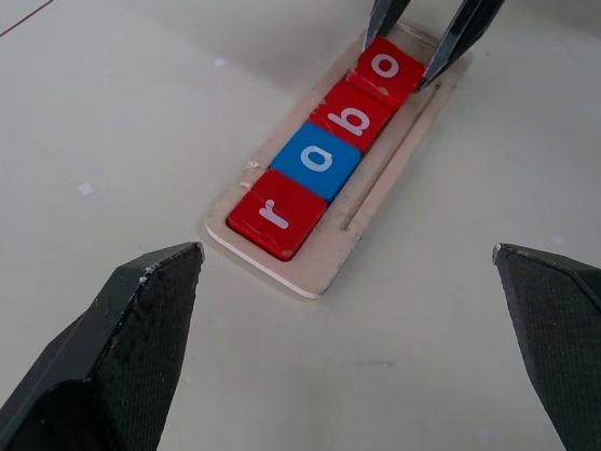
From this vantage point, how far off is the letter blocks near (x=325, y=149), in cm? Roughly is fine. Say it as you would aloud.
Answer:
nineteen centimetres
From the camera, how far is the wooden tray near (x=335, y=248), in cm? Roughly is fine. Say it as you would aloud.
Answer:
seventeen centimetres
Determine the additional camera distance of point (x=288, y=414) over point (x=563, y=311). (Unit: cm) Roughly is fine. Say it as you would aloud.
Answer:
seven centimetres
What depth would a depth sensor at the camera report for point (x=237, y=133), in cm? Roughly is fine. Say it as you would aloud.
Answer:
twenty centimetres
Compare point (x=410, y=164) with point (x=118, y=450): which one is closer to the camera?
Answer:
point (x=118, y=450)
